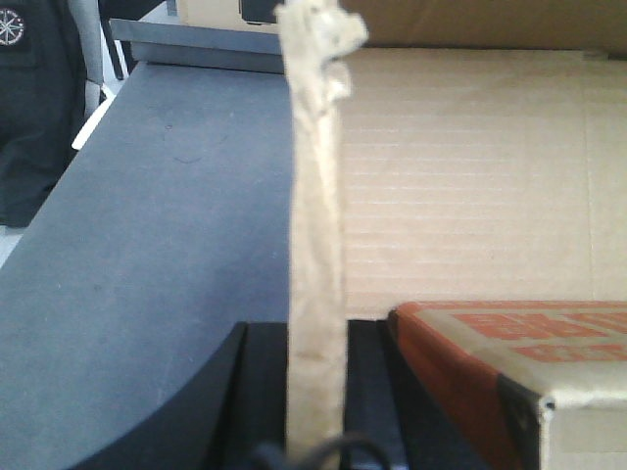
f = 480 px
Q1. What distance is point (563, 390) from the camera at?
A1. The camera is 103 millimeters from point (563, 390).

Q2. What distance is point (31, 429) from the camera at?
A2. The camera is 434 millimeters from point (31, 429).

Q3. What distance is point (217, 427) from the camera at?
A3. The camera is 70 millimeters from point (217, 427).

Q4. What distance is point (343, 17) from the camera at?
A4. The camera is 79 millimeters from point (343, 17).

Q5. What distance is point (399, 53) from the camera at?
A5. The camera is 285 millimeters from point (399, 53).

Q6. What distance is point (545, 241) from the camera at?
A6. The camera is 274 millimeters from point (545, 241).

